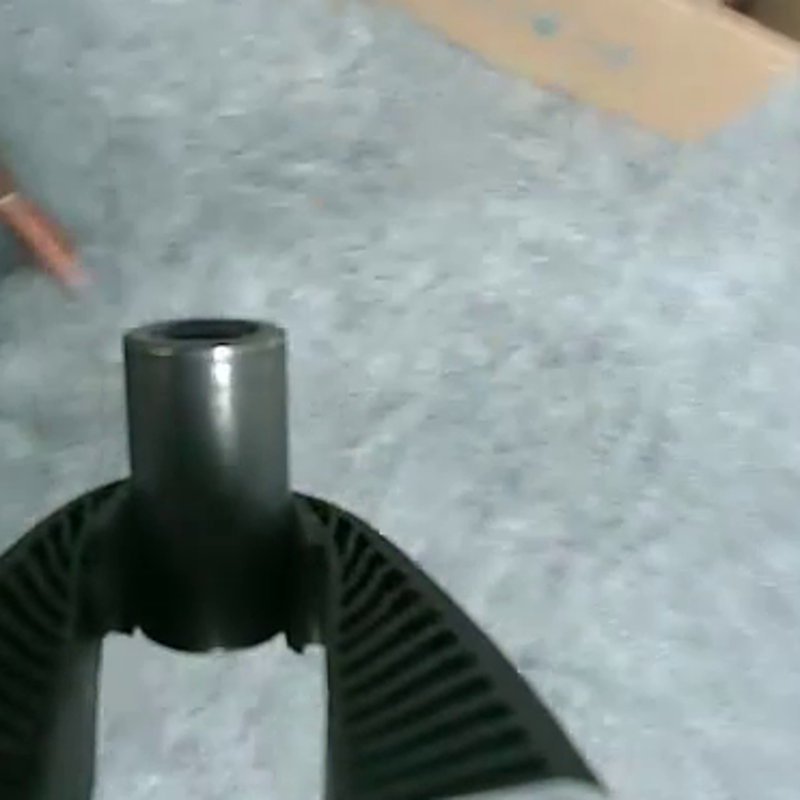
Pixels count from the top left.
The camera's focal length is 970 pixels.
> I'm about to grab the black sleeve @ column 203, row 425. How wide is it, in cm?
~1.8cm
